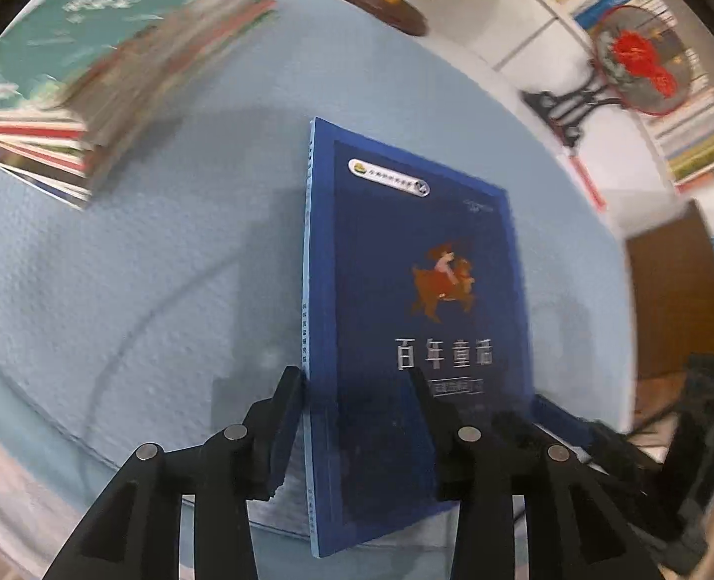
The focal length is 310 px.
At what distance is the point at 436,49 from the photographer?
310 mm

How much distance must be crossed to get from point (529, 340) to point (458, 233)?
9.2 cm

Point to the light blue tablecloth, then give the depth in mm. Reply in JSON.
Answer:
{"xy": [133, 284], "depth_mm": 104}

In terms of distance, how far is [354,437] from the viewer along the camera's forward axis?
0.395ft

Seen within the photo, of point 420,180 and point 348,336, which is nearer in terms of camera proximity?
point 348,336

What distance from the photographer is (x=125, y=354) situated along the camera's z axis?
0.097 meters

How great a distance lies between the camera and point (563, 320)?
23.4 cm

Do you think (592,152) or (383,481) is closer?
(383,481)

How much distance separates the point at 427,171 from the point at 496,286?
8.9cm

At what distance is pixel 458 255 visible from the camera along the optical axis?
6.99 inches

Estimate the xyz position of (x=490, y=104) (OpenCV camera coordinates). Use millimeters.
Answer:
(163, -227, 298)

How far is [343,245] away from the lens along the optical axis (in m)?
0.144

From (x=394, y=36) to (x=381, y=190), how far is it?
252 mm

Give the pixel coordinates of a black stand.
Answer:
(640, 65)

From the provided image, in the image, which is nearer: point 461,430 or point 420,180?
point 461,430

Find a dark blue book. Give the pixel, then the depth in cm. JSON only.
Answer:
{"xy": [421, 284], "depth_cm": 15.9}

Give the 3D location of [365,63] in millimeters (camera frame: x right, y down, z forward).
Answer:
(8, -195, 210)

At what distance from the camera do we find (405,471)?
0.126 metres

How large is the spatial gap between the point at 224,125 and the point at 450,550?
28.7 cm

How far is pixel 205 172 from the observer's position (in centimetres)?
13.0
